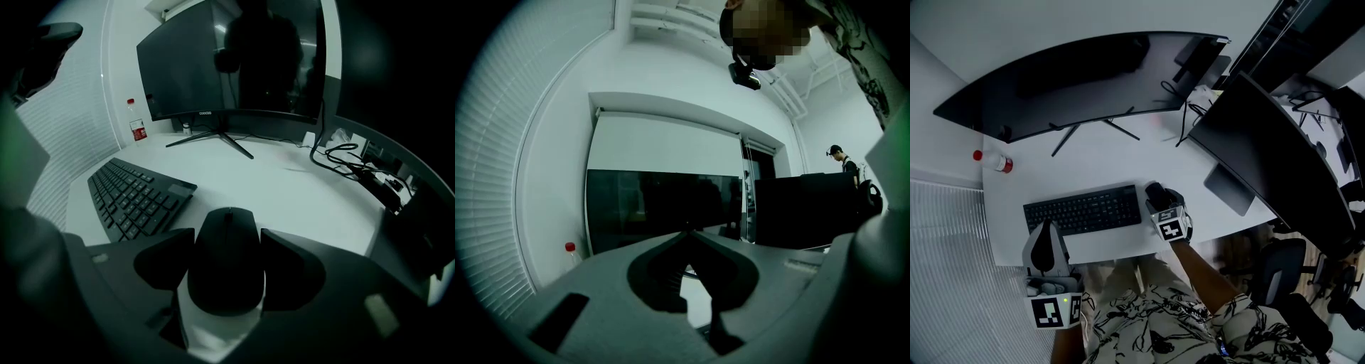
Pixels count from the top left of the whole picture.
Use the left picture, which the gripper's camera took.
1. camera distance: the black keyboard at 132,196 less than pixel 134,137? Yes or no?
yes
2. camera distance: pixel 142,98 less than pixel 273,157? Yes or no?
no
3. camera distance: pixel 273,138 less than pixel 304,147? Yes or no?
no
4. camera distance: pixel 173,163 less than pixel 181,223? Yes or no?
no
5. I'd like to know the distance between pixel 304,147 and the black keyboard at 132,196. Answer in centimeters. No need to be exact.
roughly 49 cm
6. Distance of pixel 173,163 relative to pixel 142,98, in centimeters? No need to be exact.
roughly 66 cm
